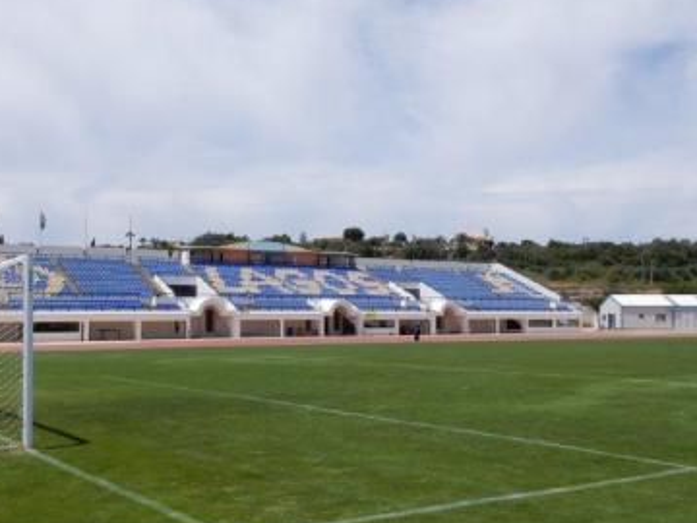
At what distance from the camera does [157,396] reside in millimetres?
19293

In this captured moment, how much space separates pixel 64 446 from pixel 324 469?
13.7 ft

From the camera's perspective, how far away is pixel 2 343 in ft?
160

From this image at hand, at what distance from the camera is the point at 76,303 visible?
57725 mm

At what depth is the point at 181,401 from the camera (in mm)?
18049

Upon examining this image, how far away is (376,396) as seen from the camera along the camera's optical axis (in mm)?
19274

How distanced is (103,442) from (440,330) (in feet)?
210

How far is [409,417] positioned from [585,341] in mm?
41704

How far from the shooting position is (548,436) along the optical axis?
43.1 feet

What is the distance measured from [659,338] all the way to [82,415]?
181 ft

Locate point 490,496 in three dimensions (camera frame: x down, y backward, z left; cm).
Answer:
(243, -887, -146)

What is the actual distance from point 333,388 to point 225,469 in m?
11.1

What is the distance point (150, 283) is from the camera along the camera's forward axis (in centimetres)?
6648

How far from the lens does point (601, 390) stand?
20850 mm

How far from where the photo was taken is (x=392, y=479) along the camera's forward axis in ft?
31.9

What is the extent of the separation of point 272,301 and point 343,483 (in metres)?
58.1

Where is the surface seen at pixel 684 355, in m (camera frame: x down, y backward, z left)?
(4.00, -37.07, -14.17)

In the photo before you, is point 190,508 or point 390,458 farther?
point 390,458

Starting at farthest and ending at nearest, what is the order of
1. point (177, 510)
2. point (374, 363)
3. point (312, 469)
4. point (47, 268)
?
point (47, 268) → point (374, 363) → point (312, 469) → point (177, 510)

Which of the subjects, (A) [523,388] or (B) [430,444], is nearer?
(B) [430,444]

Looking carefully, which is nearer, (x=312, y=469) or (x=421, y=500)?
(x=421, y=500)

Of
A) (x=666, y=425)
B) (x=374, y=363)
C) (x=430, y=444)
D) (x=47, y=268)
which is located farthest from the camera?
(x=47, y=268)

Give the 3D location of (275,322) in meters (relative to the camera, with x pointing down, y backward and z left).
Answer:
(4.79, -66.10, 5.69)
